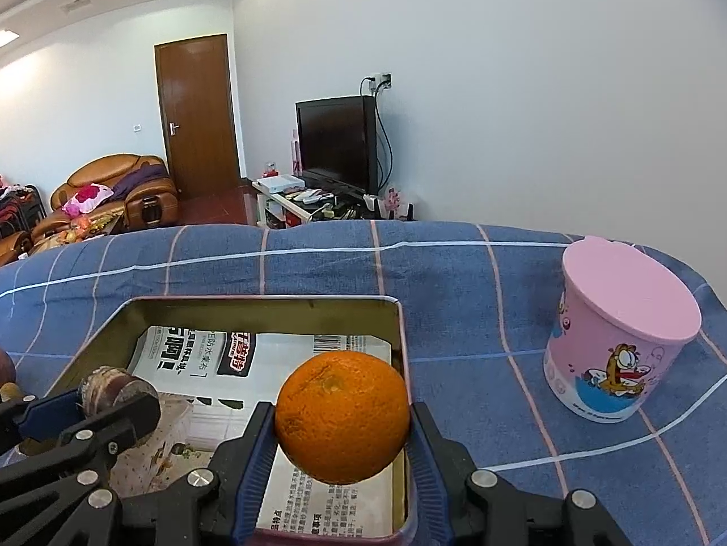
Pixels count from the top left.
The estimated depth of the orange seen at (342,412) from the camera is 0.099 m.
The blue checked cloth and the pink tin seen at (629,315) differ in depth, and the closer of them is the pink tin.
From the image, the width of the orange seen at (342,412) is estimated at 0.041 m.
